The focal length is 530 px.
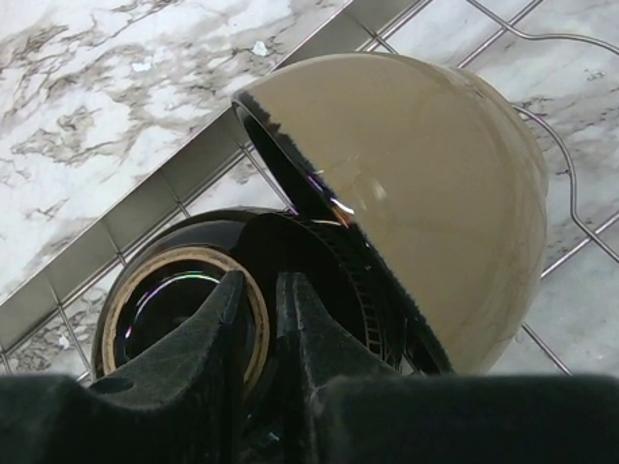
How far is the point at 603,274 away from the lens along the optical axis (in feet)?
0.72

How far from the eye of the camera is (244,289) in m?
0.13

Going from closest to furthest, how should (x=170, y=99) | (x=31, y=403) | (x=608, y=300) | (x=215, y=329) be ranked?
(x=31, y=403) < (x=215, y=329) < (x=608, y=300) < (x=170, y=99)

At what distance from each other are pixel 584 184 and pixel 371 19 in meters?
0.14

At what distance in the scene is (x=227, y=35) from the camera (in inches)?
12.84

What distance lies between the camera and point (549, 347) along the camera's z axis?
22.0 cm

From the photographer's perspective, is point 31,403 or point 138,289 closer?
point 31,403

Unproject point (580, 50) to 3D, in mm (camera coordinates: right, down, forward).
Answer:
(128, -86, 251)

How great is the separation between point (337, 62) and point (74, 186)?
0.24 m

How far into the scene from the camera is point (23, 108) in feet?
1.21

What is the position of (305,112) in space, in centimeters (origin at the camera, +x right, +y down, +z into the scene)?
(-0.1, -3.2, 14.0)

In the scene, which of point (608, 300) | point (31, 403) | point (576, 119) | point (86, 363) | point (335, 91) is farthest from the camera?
point (86, 363)

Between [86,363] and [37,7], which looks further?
[37,7]

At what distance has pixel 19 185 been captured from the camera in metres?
0.35

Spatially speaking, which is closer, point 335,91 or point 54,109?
point 335,91

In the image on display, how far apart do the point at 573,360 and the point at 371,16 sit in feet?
0.66

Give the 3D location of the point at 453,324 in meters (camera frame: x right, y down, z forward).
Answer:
(0.036, 0.023, 0.135)

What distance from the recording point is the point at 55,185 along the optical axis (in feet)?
1.10

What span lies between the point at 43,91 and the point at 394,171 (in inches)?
12.90

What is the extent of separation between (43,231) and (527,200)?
292mm

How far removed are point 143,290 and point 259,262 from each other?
35 millimetres

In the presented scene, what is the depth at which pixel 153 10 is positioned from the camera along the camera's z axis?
14.01 inches

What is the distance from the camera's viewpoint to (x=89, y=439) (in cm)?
3.5
